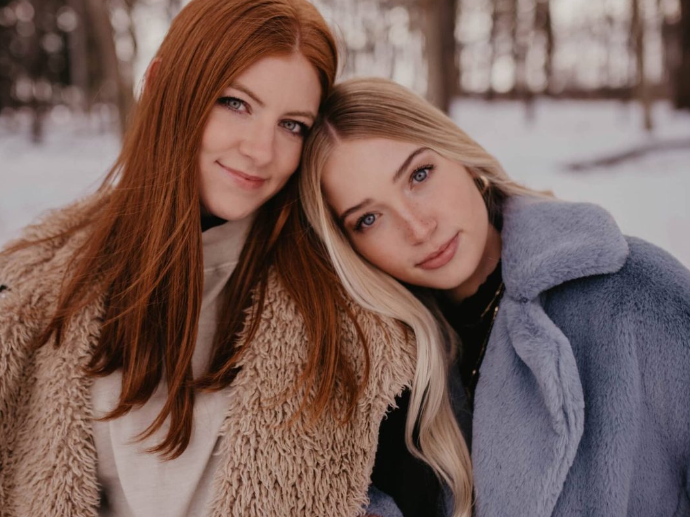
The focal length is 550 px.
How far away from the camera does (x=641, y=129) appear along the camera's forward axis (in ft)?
37.2

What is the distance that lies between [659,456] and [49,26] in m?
22.8

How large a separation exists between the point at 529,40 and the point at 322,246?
21.6 meters

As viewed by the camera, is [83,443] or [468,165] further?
[468,165]

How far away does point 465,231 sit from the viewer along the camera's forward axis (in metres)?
1.89

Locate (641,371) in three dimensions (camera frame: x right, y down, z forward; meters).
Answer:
(0.82, 0.31, 1.55)

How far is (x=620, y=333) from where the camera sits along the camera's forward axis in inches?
61.6

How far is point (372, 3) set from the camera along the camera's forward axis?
76.5 feet

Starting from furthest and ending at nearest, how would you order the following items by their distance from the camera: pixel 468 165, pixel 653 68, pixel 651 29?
pixel 653 68 > pixel 651 29 > pixel 468 165

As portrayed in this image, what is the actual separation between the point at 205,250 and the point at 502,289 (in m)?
1.08

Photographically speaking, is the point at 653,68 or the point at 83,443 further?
the point at 653,68

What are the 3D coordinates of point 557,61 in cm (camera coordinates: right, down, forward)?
(1037, -965, 2709)

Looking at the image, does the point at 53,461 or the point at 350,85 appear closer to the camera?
the point at 53,461

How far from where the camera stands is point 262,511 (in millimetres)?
1645

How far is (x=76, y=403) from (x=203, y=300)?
51cm

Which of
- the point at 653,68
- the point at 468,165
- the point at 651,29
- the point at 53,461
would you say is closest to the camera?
the point at 53,461

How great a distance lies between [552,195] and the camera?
2.22 meters

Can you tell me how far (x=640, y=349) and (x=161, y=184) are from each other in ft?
5.05

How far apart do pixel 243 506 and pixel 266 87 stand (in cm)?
128

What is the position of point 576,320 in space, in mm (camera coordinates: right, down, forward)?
(697, 186, 1672)

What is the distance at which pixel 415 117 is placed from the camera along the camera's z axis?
1932 millimetres

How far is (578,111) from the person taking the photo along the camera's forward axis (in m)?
17.7

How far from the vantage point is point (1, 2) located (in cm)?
1735
